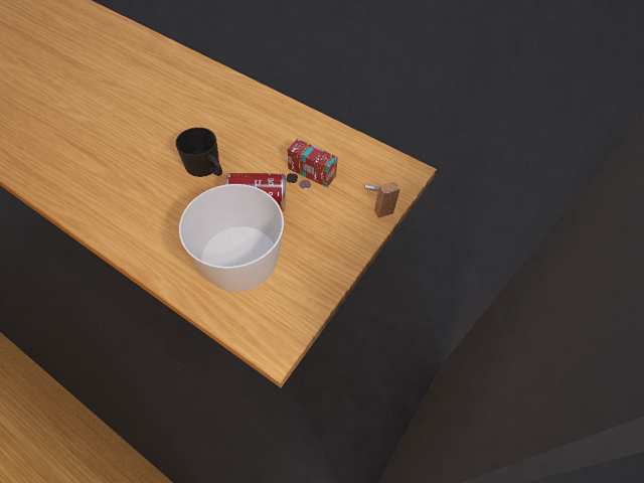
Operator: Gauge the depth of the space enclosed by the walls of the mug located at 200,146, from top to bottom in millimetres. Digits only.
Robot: 58
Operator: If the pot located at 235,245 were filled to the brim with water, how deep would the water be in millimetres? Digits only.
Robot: 104
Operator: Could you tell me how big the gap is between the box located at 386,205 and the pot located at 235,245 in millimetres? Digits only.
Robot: 199
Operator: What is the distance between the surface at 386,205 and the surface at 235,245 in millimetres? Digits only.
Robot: 296
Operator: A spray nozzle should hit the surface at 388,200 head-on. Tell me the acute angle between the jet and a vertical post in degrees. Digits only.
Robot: 90
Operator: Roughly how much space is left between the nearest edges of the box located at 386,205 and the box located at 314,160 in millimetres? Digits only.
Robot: 109
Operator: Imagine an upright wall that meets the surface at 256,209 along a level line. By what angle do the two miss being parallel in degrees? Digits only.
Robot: 8
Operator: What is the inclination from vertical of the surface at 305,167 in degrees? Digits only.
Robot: 0
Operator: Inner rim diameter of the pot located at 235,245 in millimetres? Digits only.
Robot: 164
